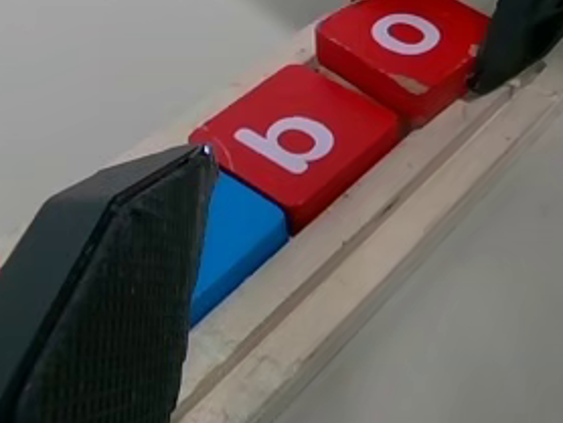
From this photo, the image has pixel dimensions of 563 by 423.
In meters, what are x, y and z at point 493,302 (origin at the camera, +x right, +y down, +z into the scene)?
(0.037, 0.016, 0.137)

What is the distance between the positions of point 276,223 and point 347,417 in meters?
0.035

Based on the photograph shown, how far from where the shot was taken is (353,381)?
0.131m

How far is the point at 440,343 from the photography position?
13.3 centimetres

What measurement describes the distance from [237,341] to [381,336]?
0.023m

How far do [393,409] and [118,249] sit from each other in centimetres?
6.4

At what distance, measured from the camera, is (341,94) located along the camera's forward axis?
0.163m

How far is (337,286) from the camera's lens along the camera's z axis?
14.1 centimetres

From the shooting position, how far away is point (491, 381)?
0.127m

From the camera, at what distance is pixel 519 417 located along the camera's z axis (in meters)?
0.122

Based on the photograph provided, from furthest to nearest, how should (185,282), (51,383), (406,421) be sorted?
(406,421), (185,282), (51,383)

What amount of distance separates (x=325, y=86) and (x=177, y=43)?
0.166 ft

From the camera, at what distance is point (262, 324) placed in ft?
0.444

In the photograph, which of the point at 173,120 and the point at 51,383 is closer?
the point at 51,383

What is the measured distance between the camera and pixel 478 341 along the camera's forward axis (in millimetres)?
132

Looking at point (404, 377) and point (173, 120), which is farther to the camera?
point (173, 120)

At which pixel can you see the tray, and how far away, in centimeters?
[385,223], 14.8 centimeters

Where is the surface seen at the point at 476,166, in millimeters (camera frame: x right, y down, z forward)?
(39, -9, 155)
